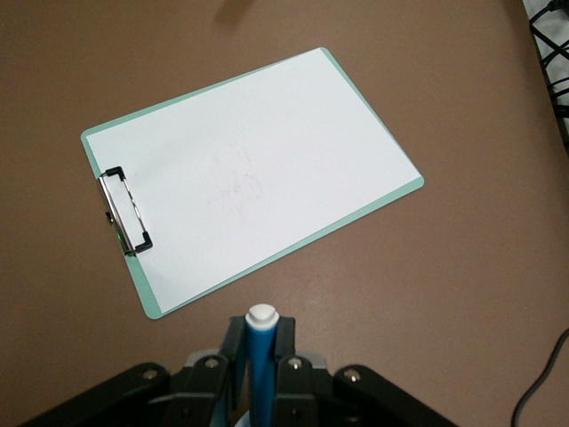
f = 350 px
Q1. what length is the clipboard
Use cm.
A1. around 30.9 cm

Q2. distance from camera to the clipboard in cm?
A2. around 36.3 cm

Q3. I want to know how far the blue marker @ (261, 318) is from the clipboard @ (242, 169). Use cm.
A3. around 23.4 cm

